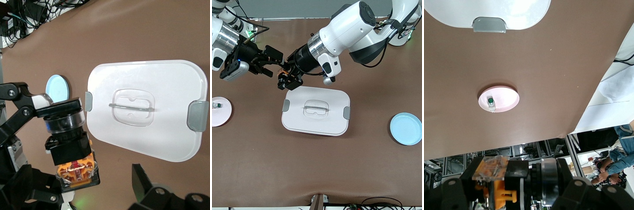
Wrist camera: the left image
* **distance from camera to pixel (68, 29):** 802 mm.
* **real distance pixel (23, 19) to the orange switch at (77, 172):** 1136 mm.
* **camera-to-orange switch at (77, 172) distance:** 142 mm.
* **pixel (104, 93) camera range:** 510 mm.
